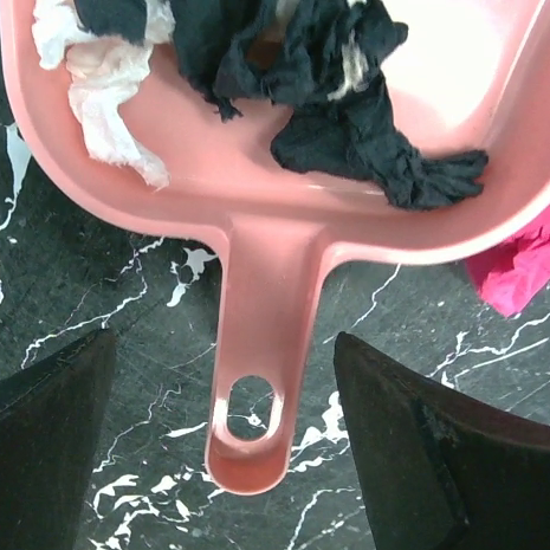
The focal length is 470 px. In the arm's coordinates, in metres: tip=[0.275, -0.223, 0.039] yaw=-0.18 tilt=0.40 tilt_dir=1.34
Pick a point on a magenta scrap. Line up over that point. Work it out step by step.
Magenta scrap: pixel (545, 243)
Going straight down, the gripper lands at: (223, 344)
Error right in the picture ≈ 0.092 m
Error up in the picture ≈ 0.037 m
Picture right, in the arm's axes = (cos(yaw), sin(yaw)) = (cos(-0.18), sin(-0.18)) = (0.984, -0.179)
Picture up, in the arm's axes = (-sin(yaw), cos(yaw)) = (0.179, 0.984)
Move = error right × picture right + error up × picture up = 0.092 × (0.984, -0.179) + 0.037 × (0.179, 0.984) = (0.097, 0.020) m
New position = tip + move = (0.275, -0.223) + (0.097, 0.020) = (0.372, -0.203) m
Length of the move = √(0.097² + 0.020²) = 0.099 m
Lined up before moving (within 0.02 m)? 0.099 ≥ 0.02, so no
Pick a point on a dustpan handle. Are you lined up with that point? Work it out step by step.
Dustpan handle: pixel (261, 355)
Going straight down, the gripper lands at: (223, 344)
Error right in the picture ≈ 0.011 m
Error up in the picture ≈ 0.005 m, ignoring height (the point only appears below the landing spot because of the viewpoint)
Picture right, in the arm's axes = (cos(yaw), sin(yaw)) = (cos(-0.18), sin(-0.18)) = (0.984, -0.179)
Picture up, in the arm's axes = (-sin(yaw), cos(yaw)) = (0.179, 0.984)
Move = error right × picture right + error up × picture up = 0.011 × (0.984, -0.179) + 0.005 × (0.179, 0.984) = (0.012, 0.003) m
New position = tip + move = (0.275, -0.223) + (0.012, 0.003) = (0.287, -0.220) m
Length of the move = √(0.012² + 0.003²) = 0.012 m
Lined up (within 0.02 m)? 0.012 < 0.02, so yes
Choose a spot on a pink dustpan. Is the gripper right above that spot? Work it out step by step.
Pink dustpan: pixel (332, 213)
Going straight down, the gripper lands at: (223, 344)
Error right in the picture ≈ 0.031 m
Error up in the picture ≈ 0.043 m
Picture right, in the arm's axes = (cos(yaw), sin(yaw)) = (cos(-0.18), sin(-0.18)) = (0.984, -0.179)
Picture up, in the arm's axes = (-sin(yaw), cos(yaw)) = (0.179, 0.984)
Move = error right × picture right + error up × picture up = 0.031 × (0.984, -0.179) + 0.043 × (0.179, 0.984) = (0.038, 0.037) m
New position = tip + move = (0.275, -0.223) + (0.038, 0.037) = (0.313, -0.186) m
Length of the move = √(0.038² + 0.037²) = 0.053 m
Lined up (within 0.02 m)? 0.053 ≥ 0.02, so no
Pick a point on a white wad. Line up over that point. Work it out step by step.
White wad: pixel (102, 83)
Going straight down, the gripper lands at: (223, 344)
Error right in the picture ≈ -0.031 m
Error up in the picture ≈ 0.077 m
Picture right, in the arm's axes = (cos(yaw), sin(yaw)) = (cos(-0.18), sin(-0.18)) = (0.984, -0.179)
Picture up, in the arm's axes = (-sin(yaw), cos(yaw)) = (0.179, 0.984)
Move = error right × picture right + error up × picture up = -0.031 × (0.984, -0.179) + 0.077 × (0.179, 0.984) = (-0.017, 0.081) m
New position = tip + move = (0.275, -0.223) + (-0.017, 0.081) = (0.258, -0.142) m
Length of the move = √((-0.017)² + 0.081²) = 0.083 m
Lined up before moving (within 0.02 m)? 0.083 ≥ 0.02, so no
